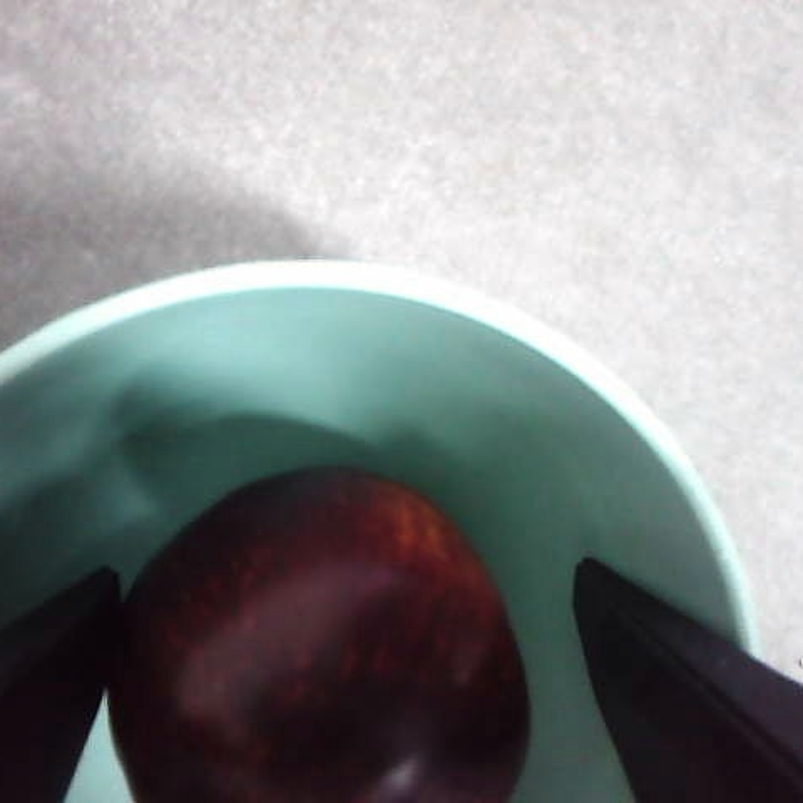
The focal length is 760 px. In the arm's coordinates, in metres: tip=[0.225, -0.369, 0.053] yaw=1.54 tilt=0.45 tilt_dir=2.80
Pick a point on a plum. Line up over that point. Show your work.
Plum: pixel (323, 644)
Going straight down, the gripper lands at: (356, 584)
Offset right in the picture ≈ -0.008 m
Offset up in the picture ≈ -0.003 m
Picture right, in the arm's axes = (cos(yaw), sin(yaw)) = (cos(1.54), sin(1.54)) = (0.031, 1.000)
Picture up, in the arm's axes = (-sin(yaw), cos(yaw)) = (-1.000, 0.031)
Move = offset right × picture right + offset up × picture up = -0.008 × (0.031, 1.000) + (-0.003) × (-1.000, 0.031) = (0.003, -0.008) m
New position = tip + move = (0.225, -0.369) + (0.003, -0.008) = (0.228, -0.377) m
Distance to move = √(0.003² + (-0.008)²) = 0.009 m
Lined up before the move (within 0.02 m)? 0.009 < 0.02, so yes
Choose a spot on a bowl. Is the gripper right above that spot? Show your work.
Bowl: pixel (305, 345)
Going straight down, the gripper lands at: (356, 584)
Offset right in the picture ≈ -0.008 m
Offset up in the picture ≈ 0.039 m
Picture right, in the arm's axes = (cos(yaw), sin(yaw)) = (cos(1.54), sin(1.54)) = (0.031, 1.000)
Picture up, in the arm's axes = (-sin(yaw), cos(yaw)) = (-1.000, 0.031)
Move = offset right × picture right + offset up × picture up = -0.008 × (0.031, 1.000) + 0.039 × (-1.000, 0.031) = (-0.039, -0.007) m
New position = tip + move = (0.225, -0.369) + (-0.039, -0.007) = (0.186, -0.376) m
Distance to move = √((-0.039)² + (-0.007)²) = 0.040 m
Lined up (within 0.02 m)? 0.040 ≥ 0.02, so no
